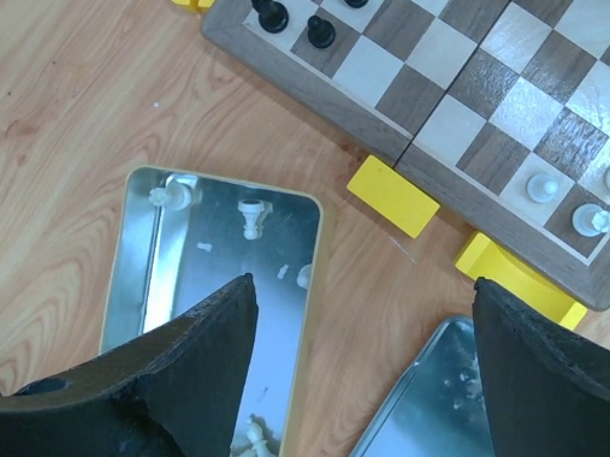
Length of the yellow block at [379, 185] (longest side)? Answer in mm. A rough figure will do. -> 50
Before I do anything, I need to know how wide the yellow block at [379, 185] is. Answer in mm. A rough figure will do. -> 23
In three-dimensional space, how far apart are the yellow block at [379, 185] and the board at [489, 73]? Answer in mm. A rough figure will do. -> 87
